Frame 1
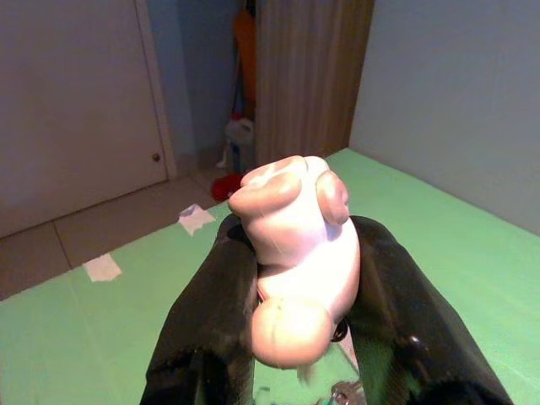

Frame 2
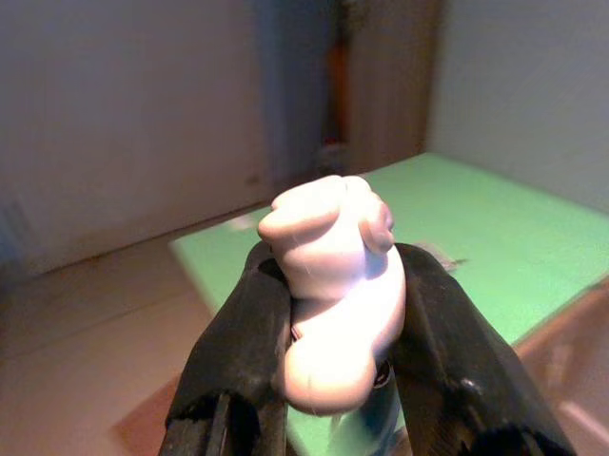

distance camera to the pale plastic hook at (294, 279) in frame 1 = 7.2 cm.
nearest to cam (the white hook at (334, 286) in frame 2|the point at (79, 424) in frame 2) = The white hook at (334, 286) in frame 2.
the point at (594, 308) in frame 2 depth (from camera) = 52.9 cm.
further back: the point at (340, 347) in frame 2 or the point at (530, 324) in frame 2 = The point at (530, 324) in frame 2.
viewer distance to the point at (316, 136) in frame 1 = 92.2 cm.
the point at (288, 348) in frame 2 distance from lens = 6.7 cm.
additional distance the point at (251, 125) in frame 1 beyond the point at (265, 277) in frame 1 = 119.7 cm.
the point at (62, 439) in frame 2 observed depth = 86.2 cm.
